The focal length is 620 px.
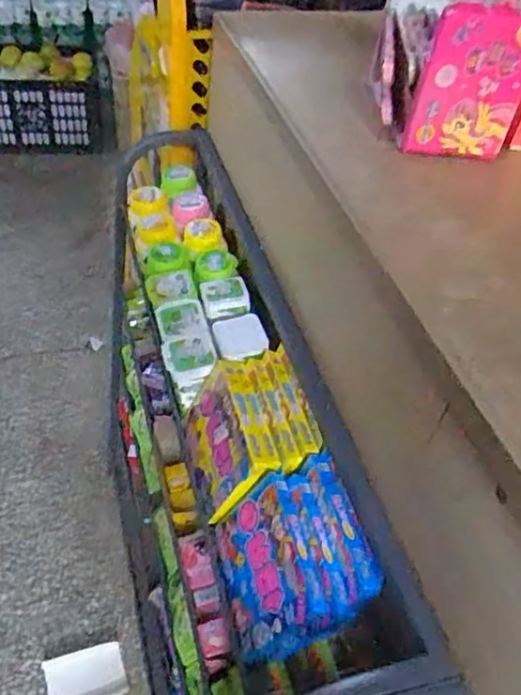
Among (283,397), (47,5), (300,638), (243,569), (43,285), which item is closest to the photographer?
(300,638)

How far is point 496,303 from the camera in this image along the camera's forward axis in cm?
35.0

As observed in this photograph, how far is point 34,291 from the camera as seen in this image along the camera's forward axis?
162.2cm

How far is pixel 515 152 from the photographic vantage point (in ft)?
1.553

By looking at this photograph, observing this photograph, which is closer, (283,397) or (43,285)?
(283,397)

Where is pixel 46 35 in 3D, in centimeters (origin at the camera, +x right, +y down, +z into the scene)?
(-70.6, -102.5, 203.6)

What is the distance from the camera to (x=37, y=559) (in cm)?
110.7

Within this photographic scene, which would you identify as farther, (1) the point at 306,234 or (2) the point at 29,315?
(2) the point at 29,315

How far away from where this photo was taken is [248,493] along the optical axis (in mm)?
454

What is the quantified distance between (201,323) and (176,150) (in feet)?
0.874

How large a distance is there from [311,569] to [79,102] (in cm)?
190.3

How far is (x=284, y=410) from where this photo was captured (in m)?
0.482

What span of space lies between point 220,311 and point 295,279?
0.077 meters

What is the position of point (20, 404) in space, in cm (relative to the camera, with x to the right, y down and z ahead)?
(-54.0, 12.8, 134.7)

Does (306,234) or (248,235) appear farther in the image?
(248,235)

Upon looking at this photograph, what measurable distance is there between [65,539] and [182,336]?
30.69 inches

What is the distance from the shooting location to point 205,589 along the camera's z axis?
0.557m

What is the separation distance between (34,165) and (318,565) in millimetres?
1910

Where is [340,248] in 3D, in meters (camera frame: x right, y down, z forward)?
(0.055, -0.068, 0.435)

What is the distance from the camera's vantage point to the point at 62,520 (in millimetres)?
1165

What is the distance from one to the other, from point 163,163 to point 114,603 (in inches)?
30.29

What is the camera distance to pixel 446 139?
453 millimetres

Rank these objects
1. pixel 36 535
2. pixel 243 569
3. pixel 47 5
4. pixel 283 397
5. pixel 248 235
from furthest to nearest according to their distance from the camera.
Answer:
pixel 47 5 > pixel 36 535 > pixel 248 235 > pixel 283 397 > pixel 243 569
